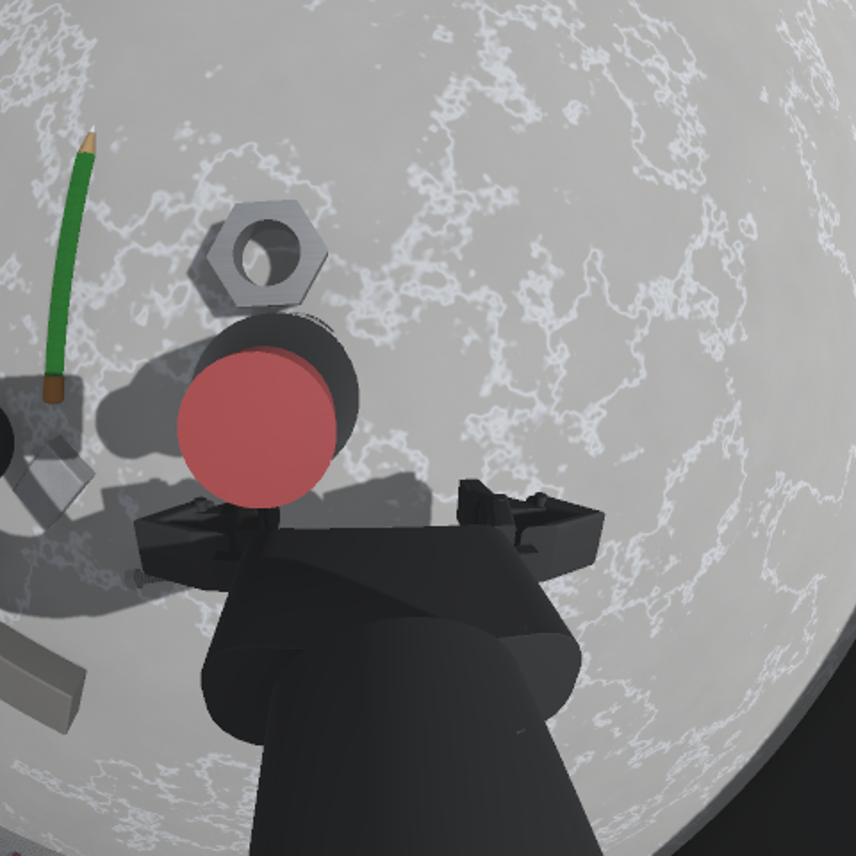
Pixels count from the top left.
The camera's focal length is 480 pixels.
- required lateral move for the bottle: Left.
- EE vertical move in image to aim at the block at pixel (x=6, y=662): Down.
- axial distance tip to the nut: 1.0 cm.
- gap fingertips the block at pixel (x=54, y=480): 13.8 cm.
- lateral correction for the block at pixel (x=6, y=662): Left.
- the nut offset left or right of the gripper: 4.8 cm to the left.
- hand lateral shift for the pencil: 12.5 cm to the left.
